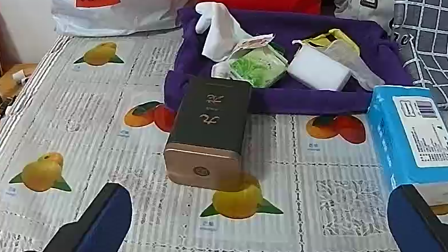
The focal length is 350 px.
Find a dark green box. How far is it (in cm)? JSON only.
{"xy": [208, 129], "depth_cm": 36.7}
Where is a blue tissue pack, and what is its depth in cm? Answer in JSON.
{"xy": [416, 141], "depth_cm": 37.8}
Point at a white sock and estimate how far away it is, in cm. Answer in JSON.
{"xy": [217, 33], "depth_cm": 51.5}
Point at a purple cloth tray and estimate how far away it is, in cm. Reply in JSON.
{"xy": [275, 100], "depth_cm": 46.4}
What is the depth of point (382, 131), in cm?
41.8
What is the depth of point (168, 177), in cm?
37.8
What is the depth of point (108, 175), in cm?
38.2
